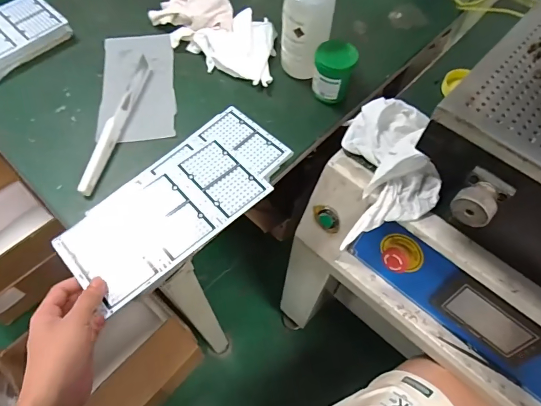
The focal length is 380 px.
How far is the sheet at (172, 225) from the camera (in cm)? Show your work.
Edge pixels: (78, 283), (275, 137)
Real span: about 30.8 cm
Span in pixels = sqrt((275 - 78)^2 + (283 - 137)^2) = 245 px
Distance from the camera = focal length * real span / span in pixels = 380 * 30.8 / 245 = 47.8 cm
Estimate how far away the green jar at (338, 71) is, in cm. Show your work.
Edge pixels: (342, 40), (320, 100)
Real span: about 10.0 cm
Span in pixels = sqrt((342 - 320)^2 + (100 - 40)^2) = 64 px
Distance from the camera = focal length * real span / span in pixels = 380 * 10.0 / 64 = 59.4 cm
